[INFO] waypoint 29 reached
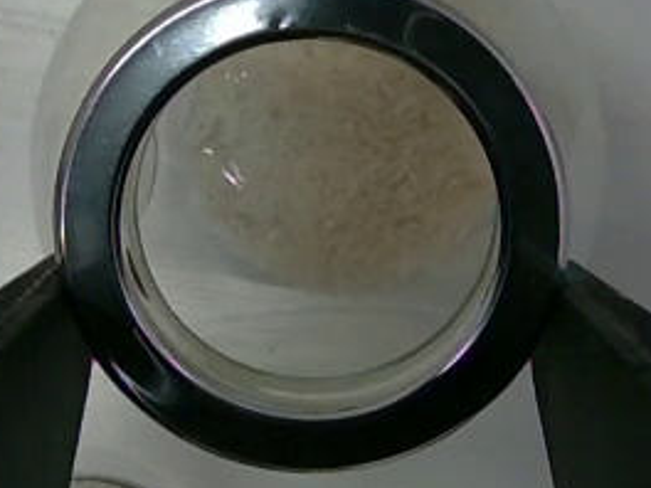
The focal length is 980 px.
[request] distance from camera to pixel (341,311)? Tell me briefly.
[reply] Estimated at 22.7 centimetres.
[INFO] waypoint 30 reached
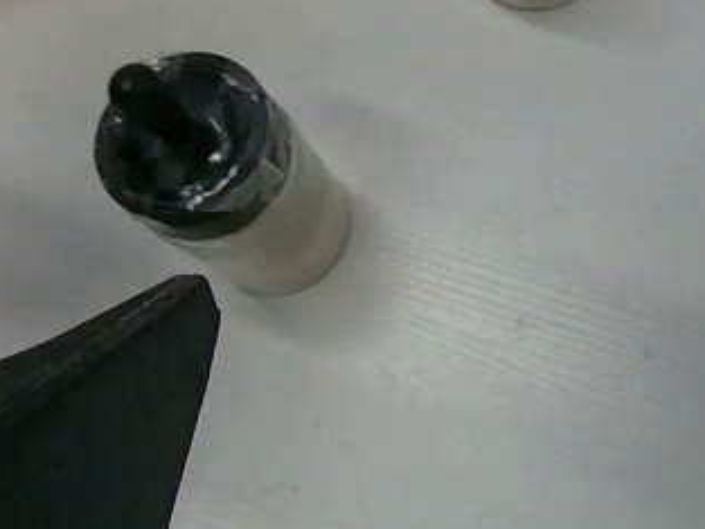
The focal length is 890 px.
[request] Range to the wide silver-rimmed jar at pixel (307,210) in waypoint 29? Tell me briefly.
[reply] Somewhere near 21.5 centimetres.
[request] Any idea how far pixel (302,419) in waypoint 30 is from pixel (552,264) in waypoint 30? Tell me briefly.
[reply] Looks like 12.1 centimetres.
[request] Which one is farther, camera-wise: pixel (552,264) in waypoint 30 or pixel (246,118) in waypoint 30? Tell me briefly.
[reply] Farther: pixel (552,264) in waypoint 30
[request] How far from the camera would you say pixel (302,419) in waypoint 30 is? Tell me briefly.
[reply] Close to 37.8 centimetres.
